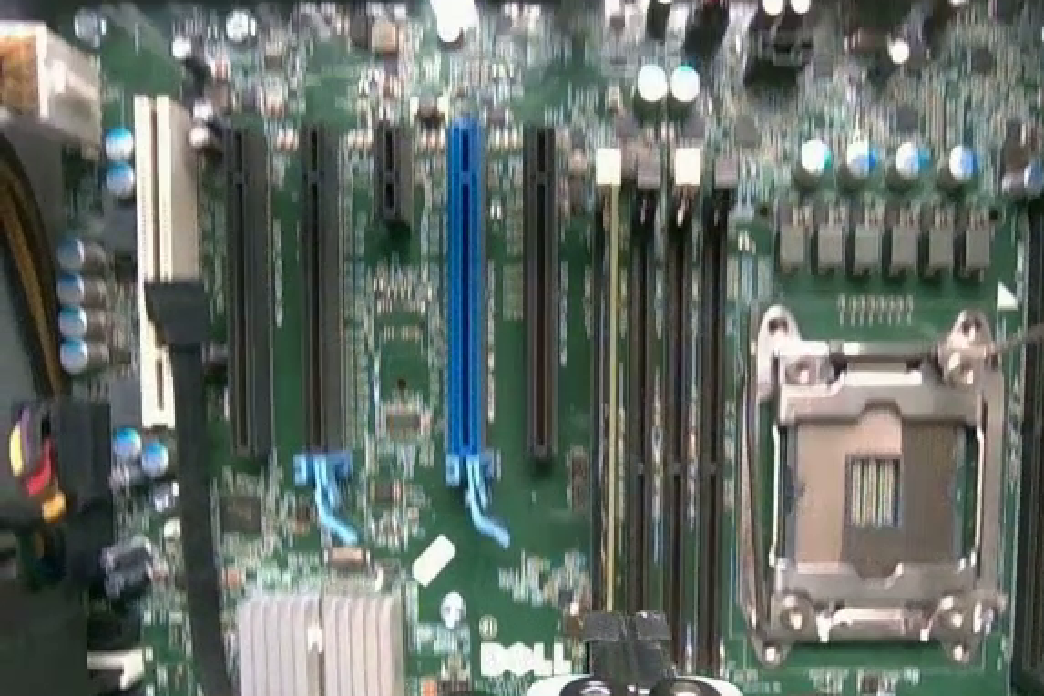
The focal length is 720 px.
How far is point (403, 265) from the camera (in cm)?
20.6
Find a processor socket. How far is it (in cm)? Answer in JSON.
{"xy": [884, 429], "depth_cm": 20.6}
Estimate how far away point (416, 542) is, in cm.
21.0
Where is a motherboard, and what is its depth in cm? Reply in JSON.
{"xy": [613, 292], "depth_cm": 18.6}
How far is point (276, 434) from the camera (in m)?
0.208
